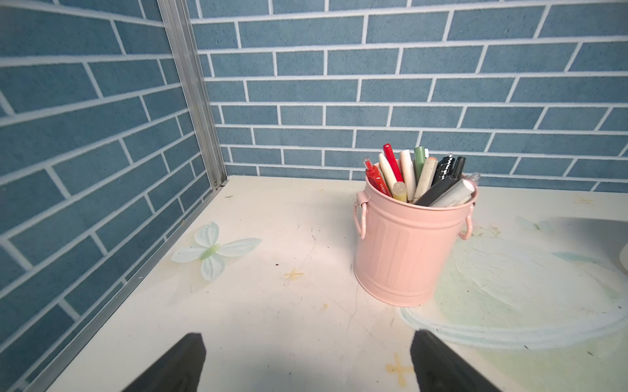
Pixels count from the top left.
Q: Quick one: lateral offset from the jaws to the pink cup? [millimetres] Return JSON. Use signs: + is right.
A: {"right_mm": 86}
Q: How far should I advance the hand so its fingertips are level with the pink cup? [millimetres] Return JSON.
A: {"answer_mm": 95}
